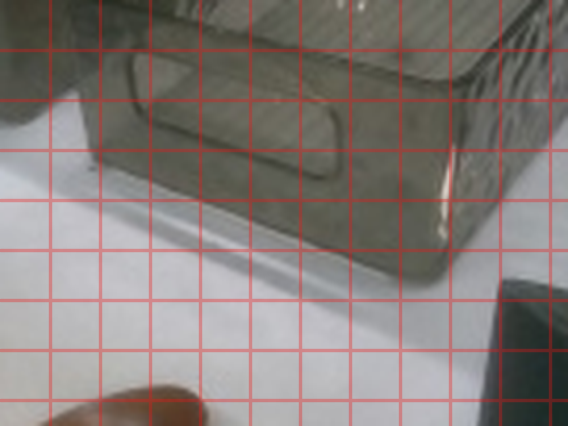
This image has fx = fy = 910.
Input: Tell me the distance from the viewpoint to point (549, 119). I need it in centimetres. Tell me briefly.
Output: Around 35.7 centimetres.
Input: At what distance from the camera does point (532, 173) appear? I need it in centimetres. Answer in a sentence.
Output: The camera is 35.4 centimetres from point (532, 173).
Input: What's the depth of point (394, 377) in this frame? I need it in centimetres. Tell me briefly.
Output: Maybe 27.9 centimetres.
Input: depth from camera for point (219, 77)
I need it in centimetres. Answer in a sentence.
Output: It's 31.0 centimetres away.
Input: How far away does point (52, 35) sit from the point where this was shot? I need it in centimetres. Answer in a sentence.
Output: I'd estimate 38.4 centimetres.
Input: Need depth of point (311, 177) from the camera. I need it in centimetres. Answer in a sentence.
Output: I'd say 30.4 centimetres.
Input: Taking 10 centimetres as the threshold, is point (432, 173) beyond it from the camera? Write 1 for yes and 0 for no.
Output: 1
